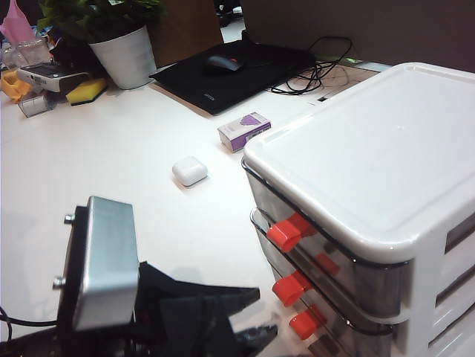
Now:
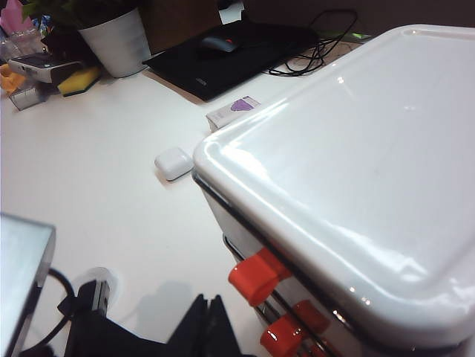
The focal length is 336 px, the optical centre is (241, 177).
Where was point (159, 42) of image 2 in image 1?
[164, 57]
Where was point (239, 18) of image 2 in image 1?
[239, 37]
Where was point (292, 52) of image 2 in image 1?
[292, 72]
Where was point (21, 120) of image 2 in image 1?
[30, 126]
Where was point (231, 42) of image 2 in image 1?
[236, 61]
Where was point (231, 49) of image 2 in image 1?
[236, 68]
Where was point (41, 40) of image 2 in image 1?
[50, 51]
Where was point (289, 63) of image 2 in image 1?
[290, 83]
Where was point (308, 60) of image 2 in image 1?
[307, 81]
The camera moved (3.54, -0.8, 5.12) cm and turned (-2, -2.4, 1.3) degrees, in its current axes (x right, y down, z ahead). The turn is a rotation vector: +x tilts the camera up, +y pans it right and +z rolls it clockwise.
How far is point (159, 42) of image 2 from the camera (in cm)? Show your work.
In image 1: (164, 57)
Lens distortion: small
Corrected for the turn = (164, 57) rotated by (2, 2.4, -1.3) degrees = (175, 46)
Disparity in x = 175 − 159 = 16 px
Pixels from centre = 175 − 241 = -66 px
Depth = (focal length × move right − pixels from centre × move ahead) / disparity = (336 × 3.54 − (-66) × 5.12) / 16 = (1189.44 − (-337.92)) / 16 = 1527.36 / 16 = 95.5 cm
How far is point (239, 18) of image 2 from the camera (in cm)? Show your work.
In image 1: (239, 37)
Lens distortion: small
Corrected for the turn = (239, 37) rotated by (2, 2.4, -1.3) degrees = (250, 23)
Disparity in x = 250 − 239 = 11 px
Pixels from centre = 250 − 241 = 9 px
Depth = (focal length × move right − pixels from centre × move ahead) / disparity = (336 × 3.54 − 9 × 5.12) / 11 = (1189.44 − 46.08) / 11 = 1143.36 / 11 = 103.9 cm
